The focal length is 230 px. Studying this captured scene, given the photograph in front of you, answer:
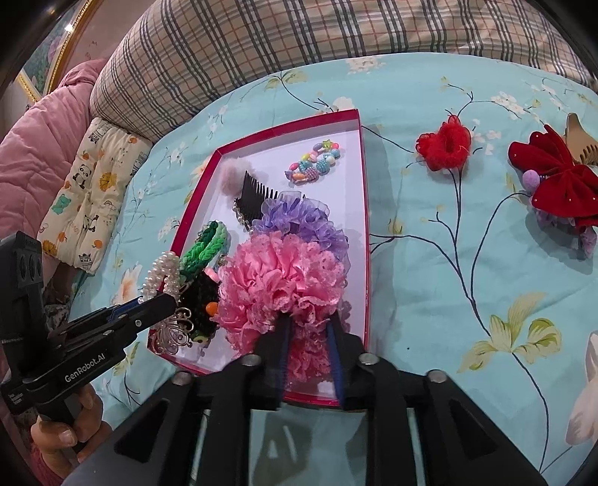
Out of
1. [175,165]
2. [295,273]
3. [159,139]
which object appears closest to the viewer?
[295,273]

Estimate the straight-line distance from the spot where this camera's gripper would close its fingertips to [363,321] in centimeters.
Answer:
4.4

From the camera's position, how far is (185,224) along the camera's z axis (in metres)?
0.253

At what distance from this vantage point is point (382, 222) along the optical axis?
0.589 ft

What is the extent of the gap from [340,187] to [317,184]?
26mm

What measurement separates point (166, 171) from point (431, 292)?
49.6 centimetres

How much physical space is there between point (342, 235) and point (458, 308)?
95 millimetres

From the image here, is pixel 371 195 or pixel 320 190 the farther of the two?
pixel 320 190

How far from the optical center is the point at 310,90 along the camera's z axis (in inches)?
11.06

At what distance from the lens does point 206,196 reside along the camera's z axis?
0.927ft

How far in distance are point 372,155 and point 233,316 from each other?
0.204 m

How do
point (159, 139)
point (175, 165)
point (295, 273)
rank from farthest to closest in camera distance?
point (159, 139), point (175, 165), point (295, 273)

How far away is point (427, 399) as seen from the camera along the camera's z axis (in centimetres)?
5.8

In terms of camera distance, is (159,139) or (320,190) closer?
(320,190)

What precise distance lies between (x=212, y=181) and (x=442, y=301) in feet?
0.999

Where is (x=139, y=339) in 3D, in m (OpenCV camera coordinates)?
(-0.209, 0.106, 0.225)

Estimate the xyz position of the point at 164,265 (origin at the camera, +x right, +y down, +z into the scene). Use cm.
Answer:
(-12.1, 0.8, 17.5)

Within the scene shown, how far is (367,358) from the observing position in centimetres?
8.0

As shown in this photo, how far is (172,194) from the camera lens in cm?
35.6

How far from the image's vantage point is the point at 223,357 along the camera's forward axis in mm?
178

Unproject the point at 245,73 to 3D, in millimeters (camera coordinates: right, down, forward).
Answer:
(-114, -359, 338)

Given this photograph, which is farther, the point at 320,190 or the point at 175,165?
the point at 175,165

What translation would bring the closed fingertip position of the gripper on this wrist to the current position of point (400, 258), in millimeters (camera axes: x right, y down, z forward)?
(68, -35, 27)

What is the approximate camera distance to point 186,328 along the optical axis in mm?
177

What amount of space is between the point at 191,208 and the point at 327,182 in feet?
0.560

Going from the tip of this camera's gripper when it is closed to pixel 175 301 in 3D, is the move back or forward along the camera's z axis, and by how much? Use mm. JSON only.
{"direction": "forward", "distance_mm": 38}

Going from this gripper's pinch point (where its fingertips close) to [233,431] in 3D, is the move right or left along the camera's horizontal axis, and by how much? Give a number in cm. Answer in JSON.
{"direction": "left", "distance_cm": 2.0}
